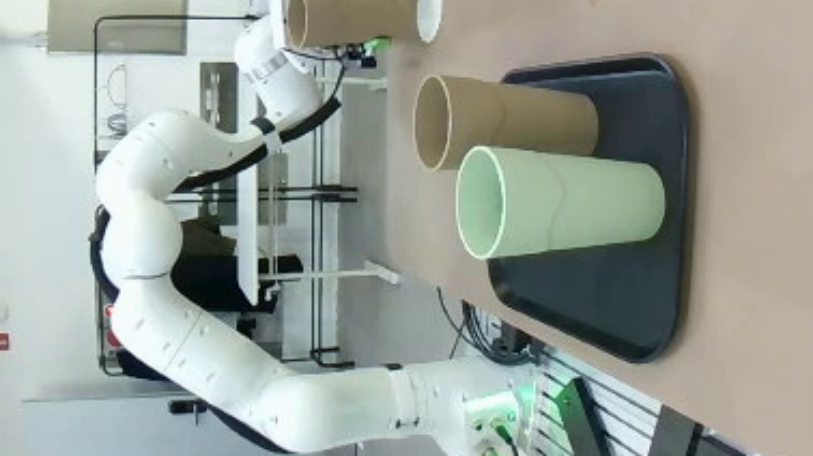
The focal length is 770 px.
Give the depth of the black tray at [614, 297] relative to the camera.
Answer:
Estimated at 68.0 cm.
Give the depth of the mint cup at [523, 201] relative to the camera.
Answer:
Estimated at 55.0 cm.
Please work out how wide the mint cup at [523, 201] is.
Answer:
7.2 cm wide.
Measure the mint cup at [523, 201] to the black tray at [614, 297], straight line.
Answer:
Roughly 19.2 cm.
